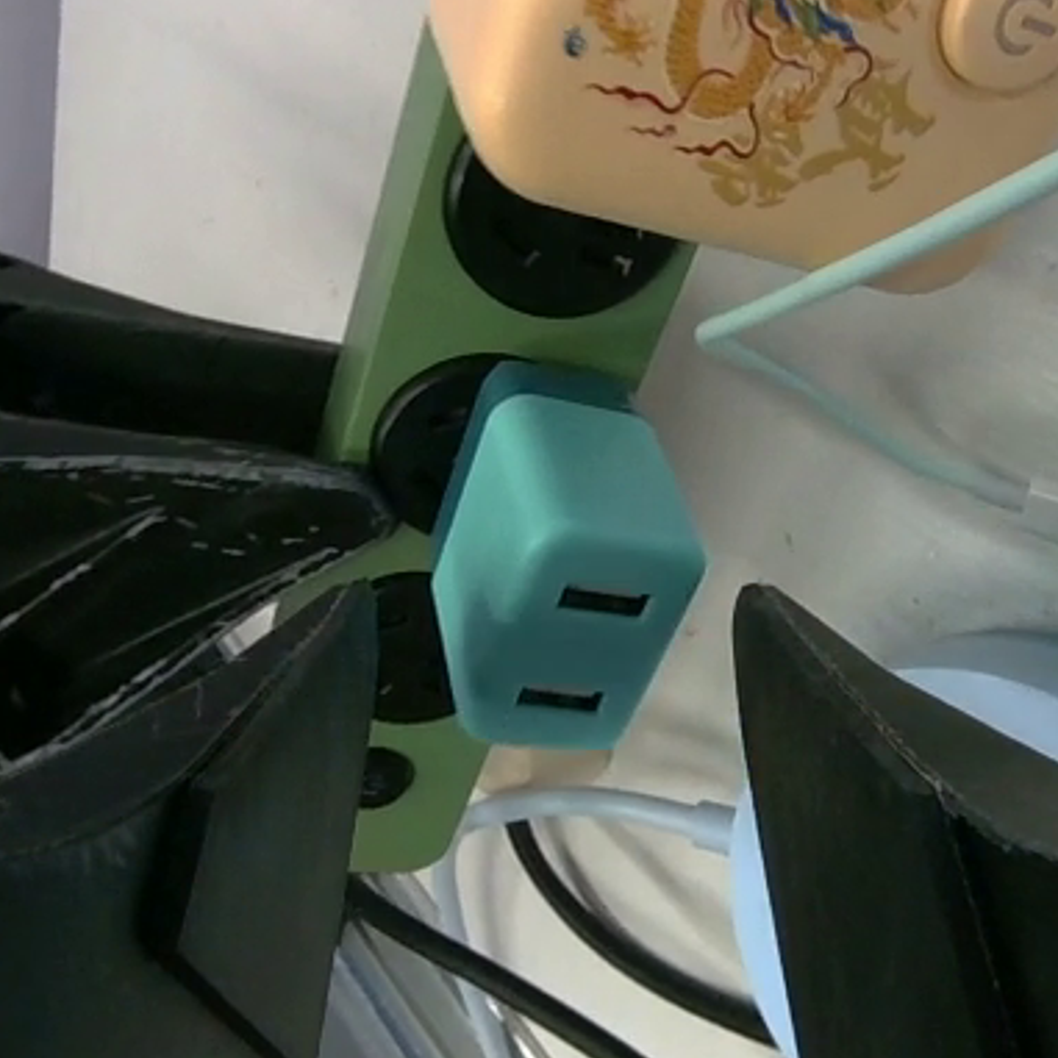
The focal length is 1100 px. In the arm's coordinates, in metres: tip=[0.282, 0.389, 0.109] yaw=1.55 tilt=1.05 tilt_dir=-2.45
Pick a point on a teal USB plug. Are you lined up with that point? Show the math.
Teal USB plug: pixel (570, 545)
Going straight down, the gripper lands at: (553, 609)
Gap right in the image ≈ 0.012 m
Gap up in the image ≈ 0.012 m
Image right, in the arm's axes = (cos(yaw), sin(yaw)) = (cos(1.55), sin(1.55)) = (0.021, 1.000)
Image up, in the arm's axes = (-sin(yaw), cos(yaw)) = (-1.000, 0.021)
Move = gap right × image right + gap up × image up = 0.012 × (0.021, 1.000) + 0.012 × (-1.000, 0.021) = (-0.012, 0.012) m
Target = tip + move = (0.282, 0.389) + (-0.012, 0.012) = (0.270, 0.401) m
Distance to move = √((-0.012)² + 0.012²) = 0.017 m
Lined up (within 0.02 m)? 0.017 < 0.02, so yes
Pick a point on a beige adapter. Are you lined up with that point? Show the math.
Beige adapter: pixel (753, 23)
Going straight down, the gripper lands at: (553, 609)
Gap right in the image ≈ 0.040 m
Gap up in the image ≈ 0.068 m
Image right, in the arm's axes = (cos(yaw), sin(yaw)) = (cos(1.55), sin(1.55)) = (0.021, 1.000)
Image up, in the arm's axes = (-sin(yaw), cos(yaw)) = (-1.000, 0.021)
Move = gap right × image right + gap up × image up = 0.040 × (0.021, 1.000) + 0.068 × (-1.000, 0.021) = (-0.067, 0.041) m
Target = tip + move = (0.282, 0.389) + (-0.067, 0.041) = (0.215, 0.430) m
Distance to move = √((-0.067)² + 0.041²) = 0.079 m
Lined up (within 0.02 m)? 0.079 ≥ 0.02, so no
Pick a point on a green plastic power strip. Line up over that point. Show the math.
Green plastic power strip: pixel (420, 315)
Going straight down, the gripper lands at: (553, 609)
Gap right in the image ≈ -0.028 m
Gap up in the image ≈ 0.039 m
Image right, in the arm's axes = (cos(yaw), sin(yaw)) = (cos(1.55), sin(1.55)) = (0.021, 1.000)
Image up, in the arm's axes = (-sin(yaw), cos(yaw)) = (-1.000, 0.021)
Move = gap right × image right + gap up × image up = -0.028 × (0.021, 1.000) + 0.039 × (-1.000, 0.021) = (-0.040, -0.027) m
Target = tip + move = (0.282, 0.389) + (-0.040, -0.027) = (0.242, 0.362) m
Distance to move = √((-0.040)² + (-0.027)²) = 0.048 m
Lined up before the move (within 0.02 m)? 0.048 ≥ 0.02, so no
